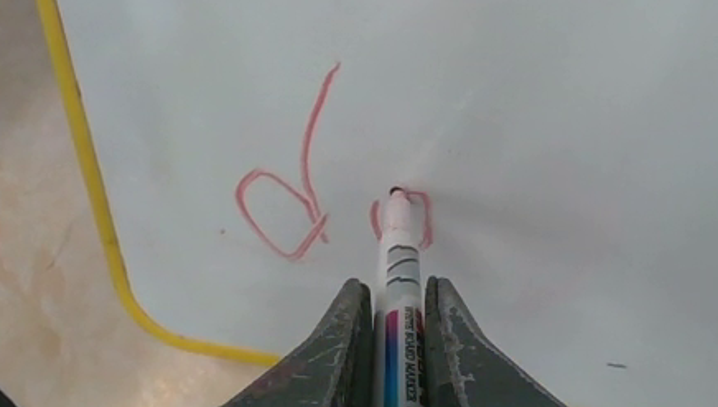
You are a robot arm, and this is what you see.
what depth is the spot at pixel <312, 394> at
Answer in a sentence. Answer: I'd say 3.4 in.
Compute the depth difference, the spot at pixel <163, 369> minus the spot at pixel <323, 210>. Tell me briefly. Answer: 3.2 in.
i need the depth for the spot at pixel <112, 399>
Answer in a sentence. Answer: The spot at pixel <112, 399> sits about 11.7 in away.
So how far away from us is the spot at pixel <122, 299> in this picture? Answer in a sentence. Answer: The spot at pixel <122, 299> sits about 10.2 in away.
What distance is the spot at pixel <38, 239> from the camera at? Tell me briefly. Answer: About 13.1 in.
